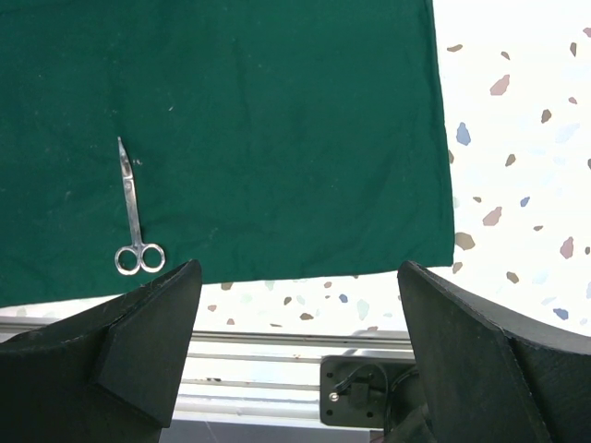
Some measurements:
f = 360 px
Which of the point at (103, 320) or the point at (335, 143) is the shorter distance from the camera?
A) the point at (103, 320) B) the point at (335, 143)
Answer: A) the point at (103, 320)
What's the depth of the point at (248, 200) in this frame?
A) 0.35 metres B) 0.52 metres C) 0.77 metres
Answer: A) 0.35 metres
Estimate the camera's range to the point at (239, 286).
A) 0.11 metres B) 0.37 metres C) 0.20 metres D) 0.06 metres
Answer: B) 0.37 metres
Where along the depth axis is the point at (500, 357), counting from the camera?
A) 0.44 metres B) 0.24 metres C) 0.13 metres D) 0.07 metres
Answer: D) 0.07 metres
Let me know the depth of the point at (442, 231).
A) 0.34 metres B) 0.60 metres C) 0.11 metres D) 0.19 metres
Answer: A) 0.34 metres
Looking at this photo, what's the depth of the point at (411, 96)?
A) 0.62 metres B) 1.15 metres C) 0.33 metres D) 0.18 metres
Answer: C) 0.33 metres
